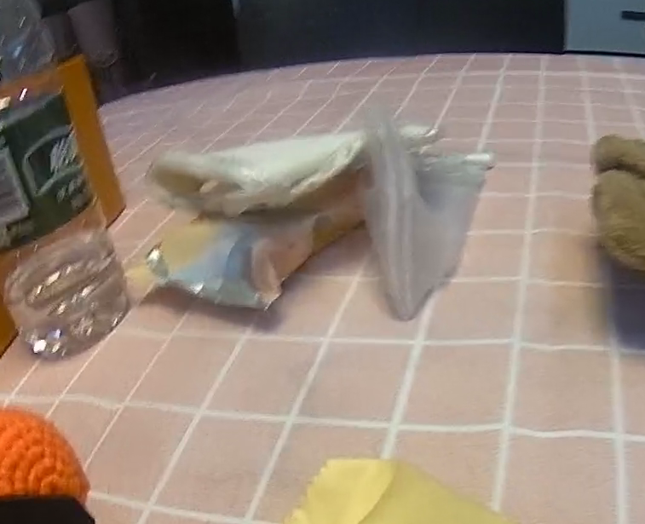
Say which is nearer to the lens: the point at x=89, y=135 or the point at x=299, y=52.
The point at x=89, y=135
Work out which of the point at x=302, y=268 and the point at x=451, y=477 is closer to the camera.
The point at x=451, y=477
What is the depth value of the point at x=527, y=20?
693 millimetres
